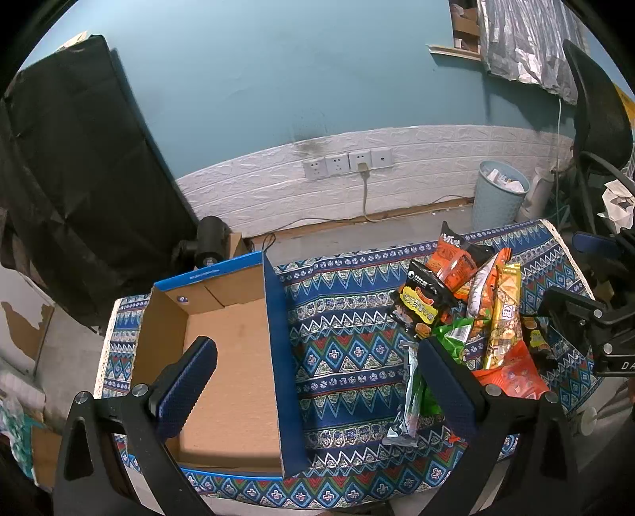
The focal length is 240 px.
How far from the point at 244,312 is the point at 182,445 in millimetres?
272

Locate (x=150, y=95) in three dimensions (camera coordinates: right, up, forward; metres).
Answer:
(-0.544, 0.566, 0.513)

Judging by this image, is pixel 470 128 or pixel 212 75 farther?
pixel 470 128

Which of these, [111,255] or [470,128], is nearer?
[111,255]

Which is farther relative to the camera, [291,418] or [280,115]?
[280,115]

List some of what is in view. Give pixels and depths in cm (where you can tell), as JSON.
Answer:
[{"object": "silver-edged green packet", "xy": [410, 397]}, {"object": "open blue box", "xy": [234, 376], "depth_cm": 34.6}, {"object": "blue patterned cloth", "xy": [345, 349], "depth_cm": 33.0}]

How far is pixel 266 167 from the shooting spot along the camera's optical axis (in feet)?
2.65

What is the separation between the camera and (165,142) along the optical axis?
26.12 inches

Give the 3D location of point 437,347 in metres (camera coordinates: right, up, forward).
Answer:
(0.050, -0.033, 0.088)

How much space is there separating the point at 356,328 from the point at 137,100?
37.05 inches

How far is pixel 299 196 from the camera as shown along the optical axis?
3.005ft

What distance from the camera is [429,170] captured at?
849 mm

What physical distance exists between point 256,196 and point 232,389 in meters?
0.74

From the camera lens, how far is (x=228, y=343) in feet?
1.27

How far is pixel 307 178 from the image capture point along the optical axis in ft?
2.82

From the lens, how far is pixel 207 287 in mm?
390

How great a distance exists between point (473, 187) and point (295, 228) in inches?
33.11

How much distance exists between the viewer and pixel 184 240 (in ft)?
2.70
